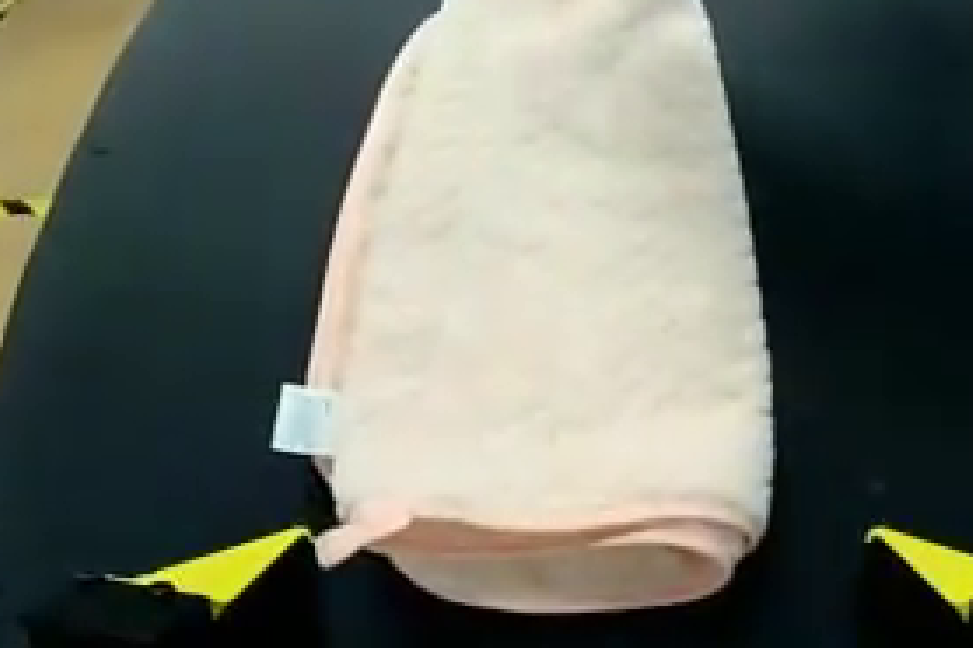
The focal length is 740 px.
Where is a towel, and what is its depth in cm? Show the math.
Position in the image: (551, 274)
Endpoints: (323, 285), (757, 285)
Apparent size = 757 - 323 = 434 px
Real size ≈ 19.6 cm
Distance = focal length · real size / apparent size = 740 · 19.6 / 434 = 33.4 cm
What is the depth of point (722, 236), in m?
0.331
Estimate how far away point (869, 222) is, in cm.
37.8
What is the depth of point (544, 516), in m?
0.247
